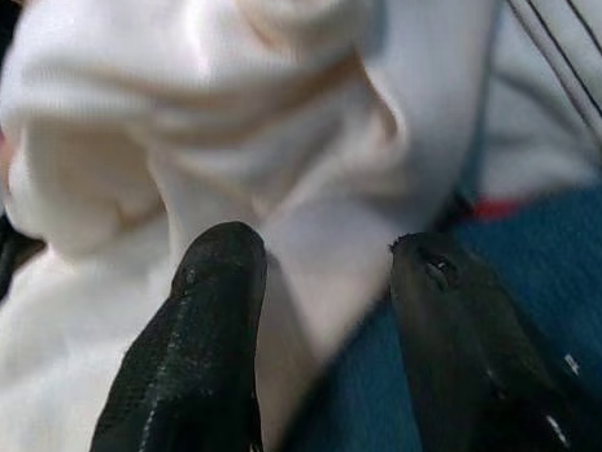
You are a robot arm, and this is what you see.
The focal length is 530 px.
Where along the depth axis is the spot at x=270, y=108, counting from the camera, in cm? Maybe 10.7 cm.
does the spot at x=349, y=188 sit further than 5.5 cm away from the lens Yes.
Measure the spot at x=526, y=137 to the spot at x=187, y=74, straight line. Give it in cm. Estimated: 7.1 cm.
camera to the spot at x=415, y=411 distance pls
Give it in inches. The depth is 3.4 in.
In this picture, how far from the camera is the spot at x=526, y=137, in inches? The spot at x=526, y=137 sits about 4.4 in away.
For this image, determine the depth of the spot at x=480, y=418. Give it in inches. Roughly 2.5 in.
